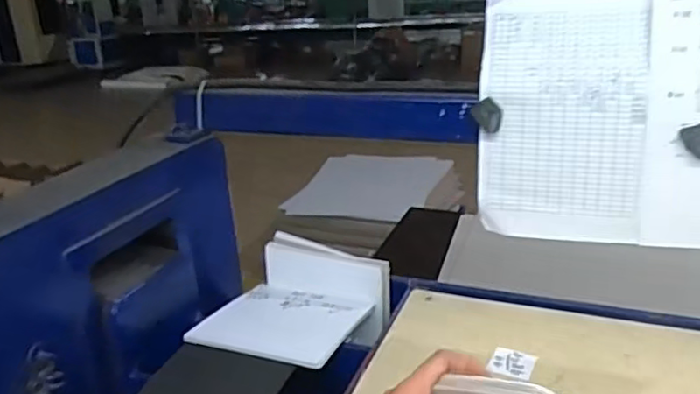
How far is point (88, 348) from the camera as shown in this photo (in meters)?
0.711

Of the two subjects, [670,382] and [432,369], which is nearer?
[432,369]

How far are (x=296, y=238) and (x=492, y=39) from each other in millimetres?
437

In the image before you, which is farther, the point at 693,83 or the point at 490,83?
the point at 490,83

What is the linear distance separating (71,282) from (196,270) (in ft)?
0.754

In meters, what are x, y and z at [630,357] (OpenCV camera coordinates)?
(0.329, 0.189, 0.719)

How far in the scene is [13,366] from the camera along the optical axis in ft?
2.082

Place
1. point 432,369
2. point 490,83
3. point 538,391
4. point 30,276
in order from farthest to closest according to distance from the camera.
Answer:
point 490,83 → point 30,276 → point 432,369 → point 538,391

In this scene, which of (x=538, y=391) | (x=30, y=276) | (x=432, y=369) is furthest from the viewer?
(x=30, y=276)

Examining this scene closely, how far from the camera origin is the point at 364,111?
0.813m

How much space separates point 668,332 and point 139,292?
2.213 ft

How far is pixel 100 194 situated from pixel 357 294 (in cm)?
40.5

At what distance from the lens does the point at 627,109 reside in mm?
680

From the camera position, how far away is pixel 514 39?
0.717 metres

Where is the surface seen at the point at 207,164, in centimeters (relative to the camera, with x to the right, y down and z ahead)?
(-21.2, -4.9, 91.4)

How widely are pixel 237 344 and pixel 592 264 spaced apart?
1559 mm

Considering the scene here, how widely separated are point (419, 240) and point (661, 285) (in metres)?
0.780

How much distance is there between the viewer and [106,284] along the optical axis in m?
0.740

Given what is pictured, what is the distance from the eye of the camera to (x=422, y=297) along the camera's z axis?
34.12 inches

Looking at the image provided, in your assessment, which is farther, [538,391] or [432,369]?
[432,369]

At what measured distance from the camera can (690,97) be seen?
0.653m

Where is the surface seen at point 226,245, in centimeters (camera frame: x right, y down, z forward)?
(-19.7, 7.7, 97.5)

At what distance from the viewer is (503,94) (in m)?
0.726
